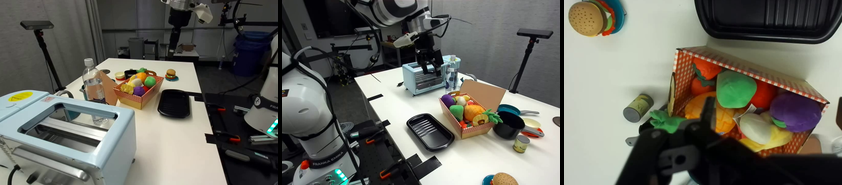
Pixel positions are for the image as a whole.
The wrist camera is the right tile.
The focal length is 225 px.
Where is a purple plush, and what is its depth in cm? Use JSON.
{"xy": [795, 112], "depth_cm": 36.1}
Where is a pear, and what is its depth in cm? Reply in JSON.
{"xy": [735, 89], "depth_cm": 35.5}
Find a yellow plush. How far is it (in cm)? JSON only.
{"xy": [768, 140], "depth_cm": 38.6}
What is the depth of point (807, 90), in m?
0.387
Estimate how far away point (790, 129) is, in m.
0.383
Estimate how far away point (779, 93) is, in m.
0.429
